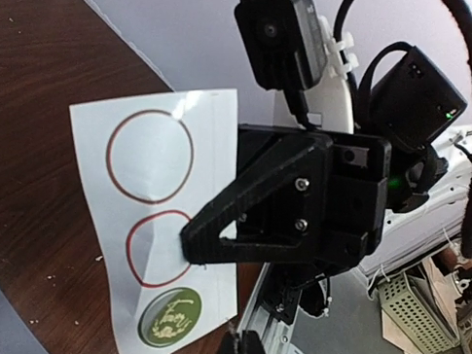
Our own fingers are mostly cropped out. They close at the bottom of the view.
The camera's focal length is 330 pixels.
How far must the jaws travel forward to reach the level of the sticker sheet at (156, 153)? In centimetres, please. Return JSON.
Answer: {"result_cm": 3.6}
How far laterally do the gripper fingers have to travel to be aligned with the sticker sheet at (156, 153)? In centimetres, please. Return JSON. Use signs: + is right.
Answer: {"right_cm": -2.8}
